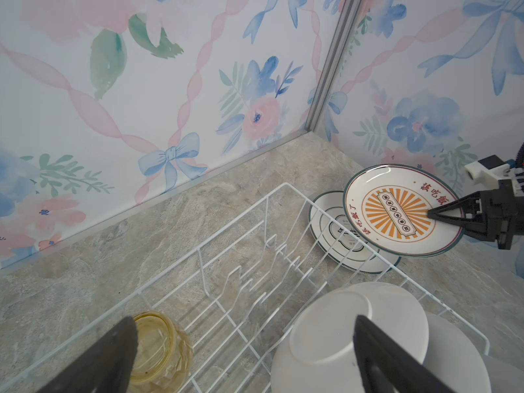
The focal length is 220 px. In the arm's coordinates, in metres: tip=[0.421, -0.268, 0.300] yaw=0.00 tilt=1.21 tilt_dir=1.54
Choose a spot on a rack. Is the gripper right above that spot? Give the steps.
Rack: at (235, 291)
Spot straight below the gripper: (225, 391)
Offset right in the picture ≈ 0.010 m
Offset up in the picture ≈ 0.127 m
Picture right, in the arm's axes = (cos(yaw), sin(yaw)) = (cos(0.00), sin(0.00)) = (1.000, 0.000)
Picture up, in the arm's axes = (-sin(yaw), cos(yaw)) = (0.000, 1.000)
Move = offset right × picture right + offset up × picture up = 0.010 × (1.000, 0.000) + 0.127 × (0.000, 1.000) = (0.010, 0.127) m
Target = tip + move = (0.421, -0.268) + (0.010, 0.127) = (0.431, -0.141) m
Distance to move = √(0.010² + 0.127²) = 0.127 m
Lined up (within 0.02 m)? 0.127 ≥ 0.02, so no
